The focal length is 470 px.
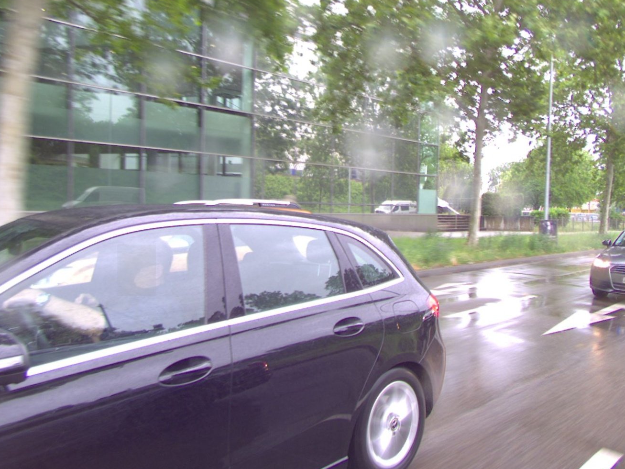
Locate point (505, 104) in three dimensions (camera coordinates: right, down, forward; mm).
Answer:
(6808, -4455, 16909)

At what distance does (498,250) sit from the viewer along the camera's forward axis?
16120 millimetres

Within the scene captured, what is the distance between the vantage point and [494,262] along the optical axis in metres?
14.5

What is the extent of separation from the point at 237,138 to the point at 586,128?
812 inches

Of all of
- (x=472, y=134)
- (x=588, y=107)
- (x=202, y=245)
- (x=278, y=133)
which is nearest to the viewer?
(x=202, y=245)

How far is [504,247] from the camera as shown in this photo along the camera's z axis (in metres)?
17.0

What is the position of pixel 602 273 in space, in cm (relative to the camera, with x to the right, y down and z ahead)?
(529, 67, 891)

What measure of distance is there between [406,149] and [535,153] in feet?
47.1

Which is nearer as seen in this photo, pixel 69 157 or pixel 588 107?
pixel 69 157

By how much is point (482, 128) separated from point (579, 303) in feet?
33.6

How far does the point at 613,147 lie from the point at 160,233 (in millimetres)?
31253

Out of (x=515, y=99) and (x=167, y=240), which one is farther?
(x=515, y=99)

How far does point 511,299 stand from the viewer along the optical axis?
8666 millimetres

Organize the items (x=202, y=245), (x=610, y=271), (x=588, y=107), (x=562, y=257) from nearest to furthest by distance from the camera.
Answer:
1. (x=202, y=245)
2. (x=610, y=271)
3. (x=562, y=257)
4. (x=588, y=107)

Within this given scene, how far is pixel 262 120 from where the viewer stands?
28386 millimetres

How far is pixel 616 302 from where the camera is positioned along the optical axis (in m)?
8.58

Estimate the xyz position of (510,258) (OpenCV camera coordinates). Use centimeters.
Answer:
(626, 70, 1528)

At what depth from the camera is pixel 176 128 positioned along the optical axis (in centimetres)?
2917

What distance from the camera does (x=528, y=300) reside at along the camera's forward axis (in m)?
8.52

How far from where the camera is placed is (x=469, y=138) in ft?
68.2

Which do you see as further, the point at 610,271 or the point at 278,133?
the point at 278,133

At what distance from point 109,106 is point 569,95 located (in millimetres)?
25228

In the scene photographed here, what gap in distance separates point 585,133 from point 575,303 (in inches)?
1000
